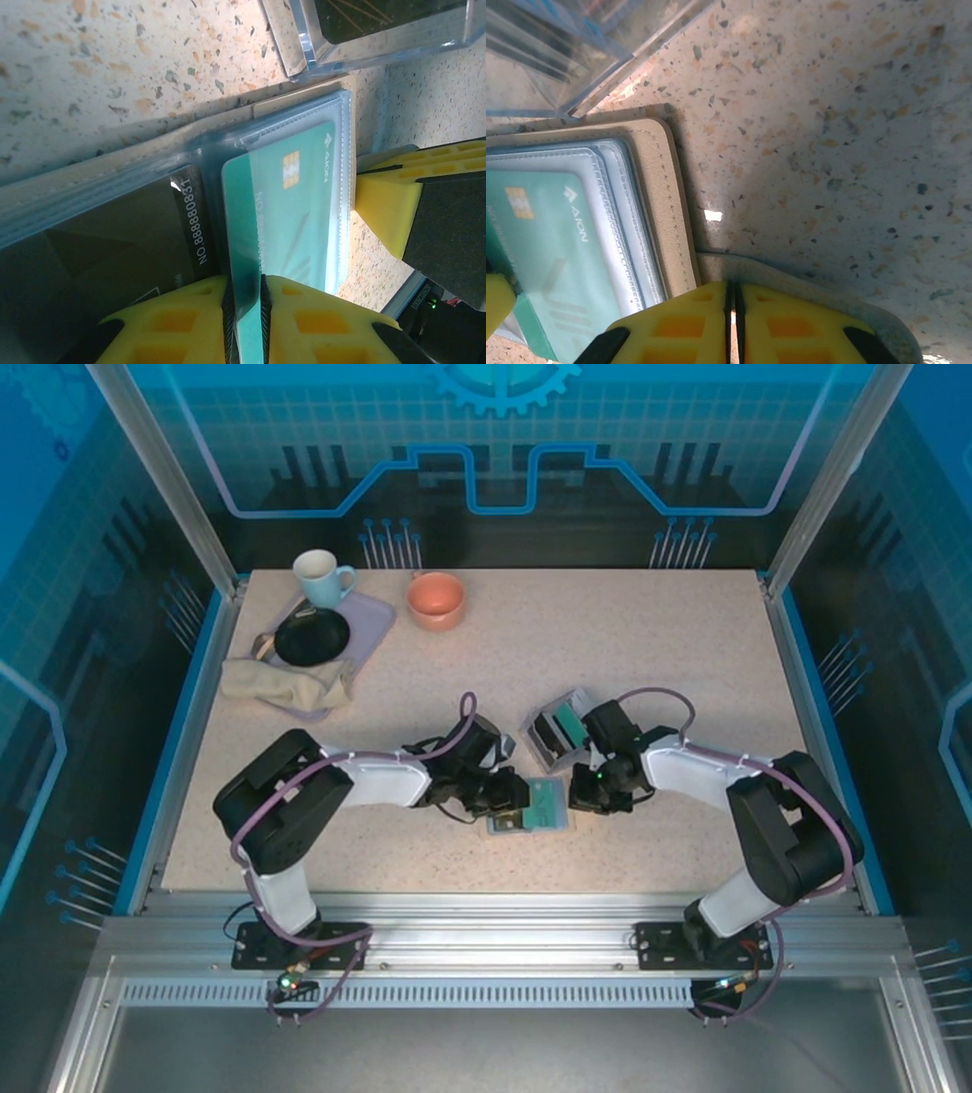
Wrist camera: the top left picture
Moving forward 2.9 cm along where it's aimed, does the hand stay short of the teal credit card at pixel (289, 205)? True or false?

False

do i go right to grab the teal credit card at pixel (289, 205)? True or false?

True

